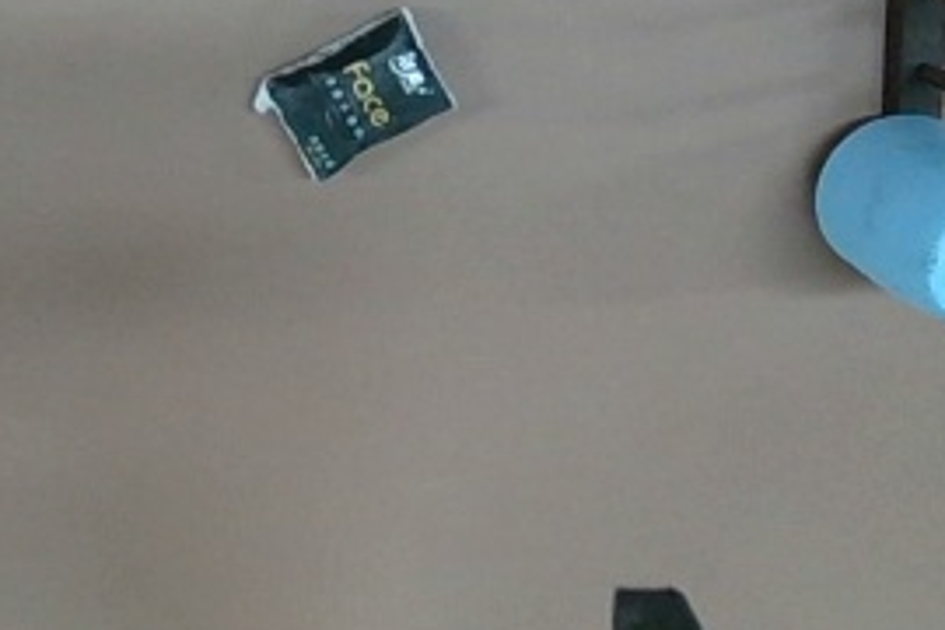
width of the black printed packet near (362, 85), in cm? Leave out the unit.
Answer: 5.0
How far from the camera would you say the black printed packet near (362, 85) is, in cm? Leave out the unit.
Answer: 61.5
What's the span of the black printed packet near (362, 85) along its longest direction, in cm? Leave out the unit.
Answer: 7.2
